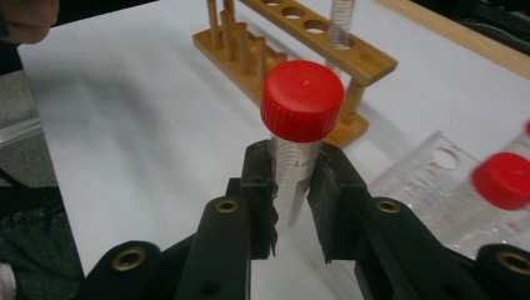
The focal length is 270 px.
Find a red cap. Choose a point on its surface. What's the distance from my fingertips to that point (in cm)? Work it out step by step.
Where the fingertips would meet: pixel (286, 165), depth: about 11.2 cm
Red cap: pixel (303, 85), depth: about 6.5 cm
Forward = object depth - fingertip depth = 6.5 - 11.2 = -4.7 cm
Right of the fingertips: about 0.0 cm
Down from the fingertips: about -2.2 cm
Straight-line distance = sqrt(forward^2 + right^2 + down^2) = sqrt((-4.7)^2 + 0.0^2 + (-2.2)^2) = 5.2 cm
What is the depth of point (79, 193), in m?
0.232
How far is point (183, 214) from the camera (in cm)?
22.2
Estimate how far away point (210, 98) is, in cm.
30.7
